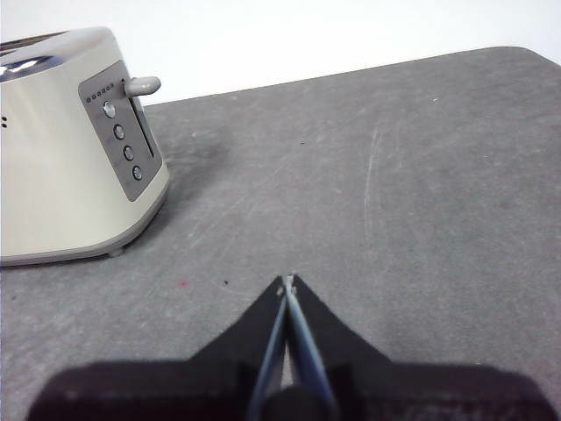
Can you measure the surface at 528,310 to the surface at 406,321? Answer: roughly 7.3cm
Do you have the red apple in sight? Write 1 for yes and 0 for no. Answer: 0
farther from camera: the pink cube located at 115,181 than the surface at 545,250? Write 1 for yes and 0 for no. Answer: no pink cube in this image
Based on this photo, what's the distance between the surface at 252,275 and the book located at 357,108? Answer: not in this picture
